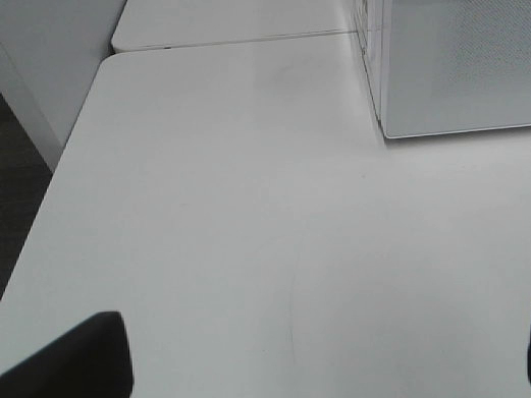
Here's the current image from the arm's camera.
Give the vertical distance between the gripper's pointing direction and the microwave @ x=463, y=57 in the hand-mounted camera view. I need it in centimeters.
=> up: 3.5 centimetres
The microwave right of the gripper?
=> yep
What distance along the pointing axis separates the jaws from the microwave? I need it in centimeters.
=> around 37.8 centimetres
